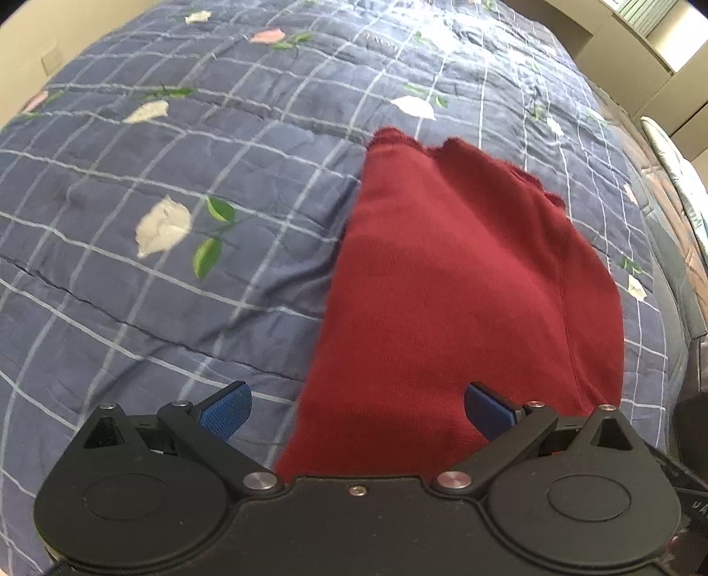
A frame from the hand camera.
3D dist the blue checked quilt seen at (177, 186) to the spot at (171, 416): 21 centimeters
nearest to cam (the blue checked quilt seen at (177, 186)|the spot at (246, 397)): The spot at (246, 397)
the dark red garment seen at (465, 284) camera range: 18 centimeters
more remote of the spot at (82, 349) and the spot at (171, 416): The spot at (82, 349)
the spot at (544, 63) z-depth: 52 centimeters
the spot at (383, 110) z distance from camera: 31 centimeters
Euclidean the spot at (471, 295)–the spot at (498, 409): 9 centimeters
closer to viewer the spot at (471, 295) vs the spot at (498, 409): The spot at (498, 409)
